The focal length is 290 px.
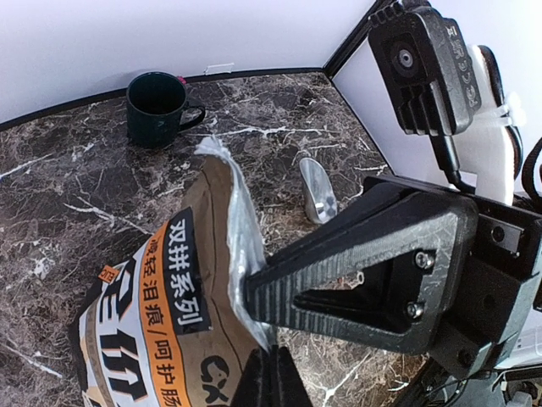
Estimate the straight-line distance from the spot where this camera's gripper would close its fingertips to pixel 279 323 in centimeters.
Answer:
1.3

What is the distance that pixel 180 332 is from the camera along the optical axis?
0.369ft

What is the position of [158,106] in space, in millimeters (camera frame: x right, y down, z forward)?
(-168, -157, 428)

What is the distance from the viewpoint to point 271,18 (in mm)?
495

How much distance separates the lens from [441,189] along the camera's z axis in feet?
0.36

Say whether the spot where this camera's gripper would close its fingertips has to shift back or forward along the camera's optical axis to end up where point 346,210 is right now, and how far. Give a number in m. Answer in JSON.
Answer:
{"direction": "forward", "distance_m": 0.021}

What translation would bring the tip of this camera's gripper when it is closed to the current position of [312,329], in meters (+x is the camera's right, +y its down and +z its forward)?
(0.015, -0.009, 0.006)

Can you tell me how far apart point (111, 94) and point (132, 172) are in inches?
6.52

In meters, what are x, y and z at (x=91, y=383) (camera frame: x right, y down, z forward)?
(-0.119, 0.124, 0.150)

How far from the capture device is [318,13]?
1.754ft

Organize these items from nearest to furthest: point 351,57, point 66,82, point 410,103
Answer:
point 410,103
point 66,82
point 351,57

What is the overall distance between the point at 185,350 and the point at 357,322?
0.07 m

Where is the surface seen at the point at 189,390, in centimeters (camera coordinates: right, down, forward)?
(-3.2, 8.0, 10.4)

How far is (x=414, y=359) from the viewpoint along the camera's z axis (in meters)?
0.46

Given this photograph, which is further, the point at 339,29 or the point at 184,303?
the point at 339,29

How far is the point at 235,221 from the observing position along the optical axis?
0.10 m

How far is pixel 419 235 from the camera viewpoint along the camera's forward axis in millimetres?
87

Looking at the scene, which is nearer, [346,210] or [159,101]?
[346,210]

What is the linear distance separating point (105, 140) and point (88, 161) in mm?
45

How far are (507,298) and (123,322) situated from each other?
17.6cm

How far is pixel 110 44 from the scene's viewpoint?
369 millimetres

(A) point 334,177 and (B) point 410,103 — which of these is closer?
(B) point 410,103

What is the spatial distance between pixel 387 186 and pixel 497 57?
588 mm

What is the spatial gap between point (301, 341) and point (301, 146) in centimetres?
35.3

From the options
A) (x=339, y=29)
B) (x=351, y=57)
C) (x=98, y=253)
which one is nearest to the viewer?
(x=98, y=253)

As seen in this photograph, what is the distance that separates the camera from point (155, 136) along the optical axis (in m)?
0.40

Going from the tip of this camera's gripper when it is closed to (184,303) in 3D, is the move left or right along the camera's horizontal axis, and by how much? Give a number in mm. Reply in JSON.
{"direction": "left", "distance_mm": 36}
